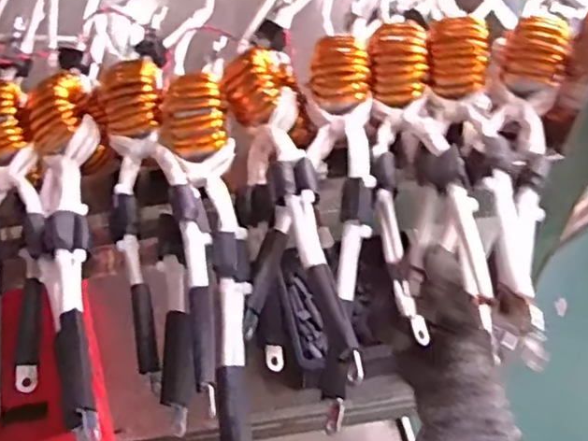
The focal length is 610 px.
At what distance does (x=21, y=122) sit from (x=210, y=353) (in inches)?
9.47

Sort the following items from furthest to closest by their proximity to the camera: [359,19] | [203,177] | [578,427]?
[578,427]
[359,19]
[203,177]

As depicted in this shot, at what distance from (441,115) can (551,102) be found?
0.257ft

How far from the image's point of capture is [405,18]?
0.51m

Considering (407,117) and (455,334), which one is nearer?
(455,334)

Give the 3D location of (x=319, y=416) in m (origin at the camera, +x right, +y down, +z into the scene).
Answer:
(0.031, 0.247, 0.768)

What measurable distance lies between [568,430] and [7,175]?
56.77 inches

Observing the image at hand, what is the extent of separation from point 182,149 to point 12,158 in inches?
5.05

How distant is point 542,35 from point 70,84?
0.35 metres

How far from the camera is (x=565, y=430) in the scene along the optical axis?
147.8cm

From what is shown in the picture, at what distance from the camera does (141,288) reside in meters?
0.40

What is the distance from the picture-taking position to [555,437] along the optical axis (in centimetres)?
148.0

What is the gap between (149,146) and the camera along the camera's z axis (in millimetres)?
428

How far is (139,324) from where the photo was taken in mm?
392

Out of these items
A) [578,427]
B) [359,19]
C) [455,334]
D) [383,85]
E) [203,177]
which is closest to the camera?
[455,334]

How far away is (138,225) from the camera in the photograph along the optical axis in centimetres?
41.2

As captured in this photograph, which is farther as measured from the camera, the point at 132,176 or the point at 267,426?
the point at 267,426

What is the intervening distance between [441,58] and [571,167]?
0.13 meters

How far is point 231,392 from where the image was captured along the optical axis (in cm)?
33.8

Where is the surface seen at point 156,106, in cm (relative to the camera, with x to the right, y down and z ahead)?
(-10.1, -8.4, 44.4)

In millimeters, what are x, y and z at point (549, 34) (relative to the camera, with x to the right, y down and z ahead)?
(181, -133, 469)

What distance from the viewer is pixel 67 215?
37.6 cm

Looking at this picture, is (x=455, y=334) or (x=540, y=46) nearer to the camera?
(x=455, y=334)
